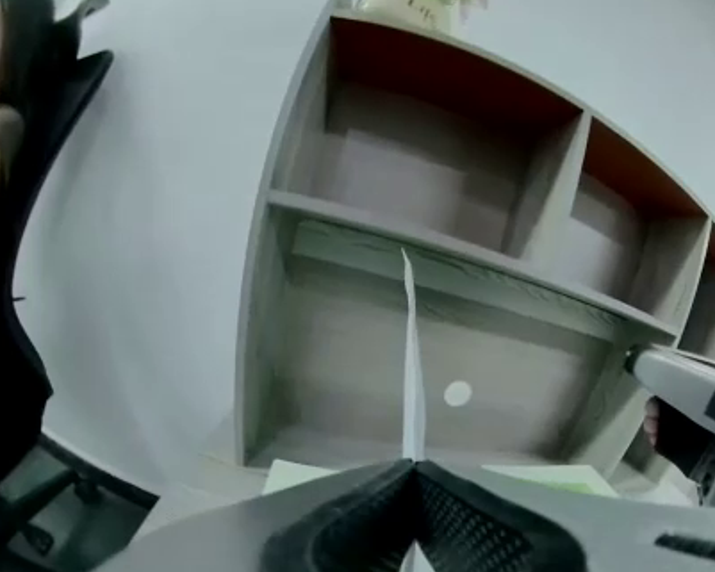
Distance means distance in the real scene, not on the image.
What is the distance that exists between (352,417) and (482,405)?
0.777 feet

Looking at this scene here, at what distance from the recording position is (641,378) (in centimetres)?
10.6

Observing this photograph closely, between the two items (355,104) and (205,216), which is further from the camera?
(205,216)

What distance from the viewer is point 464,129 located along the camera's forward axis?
1.187ft

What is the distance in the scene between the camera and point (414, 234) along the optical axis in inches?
10.29

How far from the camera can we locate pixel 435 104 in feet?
1.18

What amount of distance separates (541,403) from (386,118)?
22.18 inches

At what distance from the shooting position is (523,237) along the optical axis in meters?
0.32

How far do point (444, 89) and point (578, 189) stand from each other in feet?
0.89

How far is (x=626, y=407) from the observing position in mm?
293

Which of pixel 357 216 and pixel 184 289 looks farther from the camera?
pixel 184 289

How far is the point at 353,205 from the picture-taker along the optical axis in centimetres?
38.8

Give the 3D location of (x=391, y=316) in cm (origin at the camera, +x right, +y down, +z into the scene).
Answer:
(5.1, 4.5, 40.3)

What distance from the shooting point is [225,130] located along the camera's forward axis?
0.39 meters

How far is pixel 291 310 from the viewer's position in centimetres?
41.3

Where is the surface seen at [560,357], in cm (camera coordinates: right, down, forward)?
(36.9, 12.2, 38.8)

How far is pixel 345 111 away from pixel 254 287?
0.919 feet

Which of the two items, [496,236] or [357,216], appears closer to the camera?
[357,216]

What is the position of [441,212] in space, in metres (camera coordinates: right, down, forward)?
(0.119, -0.110, 0.380)

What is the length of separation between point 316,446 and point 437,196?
0.43 m

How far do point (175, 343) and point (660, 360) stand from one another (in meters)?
0.62
